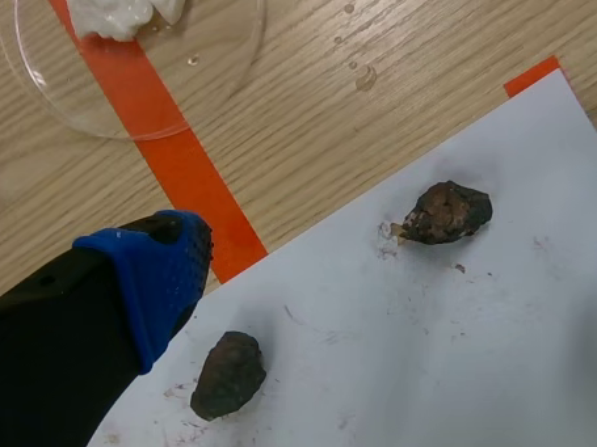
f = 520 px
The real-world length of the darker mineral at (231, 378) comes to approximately three centimetres.
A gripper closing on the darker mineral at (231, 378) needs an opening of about two centimetres.
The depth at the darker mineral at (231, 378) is sixteen centimetres.
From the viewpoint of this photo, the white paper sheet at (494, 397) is seventeen centimetres away.
